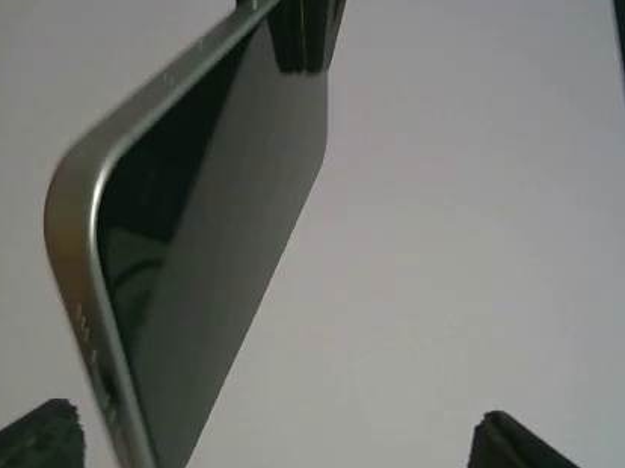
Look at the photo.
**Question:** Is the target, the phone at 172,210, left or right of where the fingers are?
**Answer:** left

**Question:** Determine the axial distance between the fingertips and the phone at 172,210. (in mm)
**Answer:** 17

